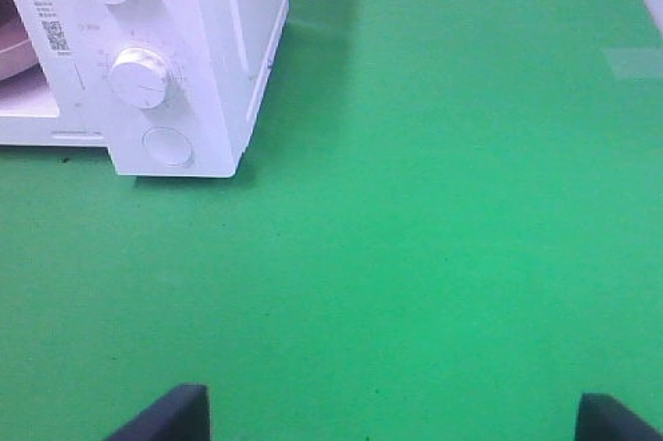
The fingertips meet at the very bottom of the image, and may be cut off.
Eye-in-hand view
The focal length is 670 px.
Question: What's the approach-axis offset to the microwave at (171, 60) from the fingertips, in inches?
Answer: 14.5 inches

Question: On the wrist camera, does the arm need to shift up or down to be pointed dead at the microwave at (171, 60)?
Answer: up

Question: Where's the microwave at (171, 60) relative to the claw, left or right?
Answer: left

